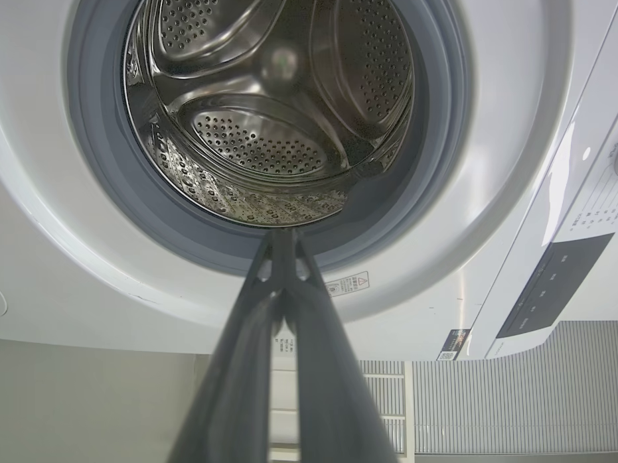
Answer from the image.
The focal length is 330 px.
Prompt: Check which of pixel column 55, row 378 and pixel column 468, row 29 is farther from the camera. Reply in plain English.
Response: Farther: pixel column 55, row 378

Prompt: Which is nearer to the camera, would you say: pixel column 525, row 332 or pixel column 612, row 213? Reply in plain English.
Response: Pixel column 612, row 213 sits closer.

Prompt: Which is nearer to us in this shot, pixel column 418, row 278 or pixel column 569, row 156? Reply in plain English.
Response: The nearer one is pixel column 569, row 156.

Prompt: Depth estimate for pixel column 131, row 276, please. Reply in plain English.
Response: The depth is 383mm.

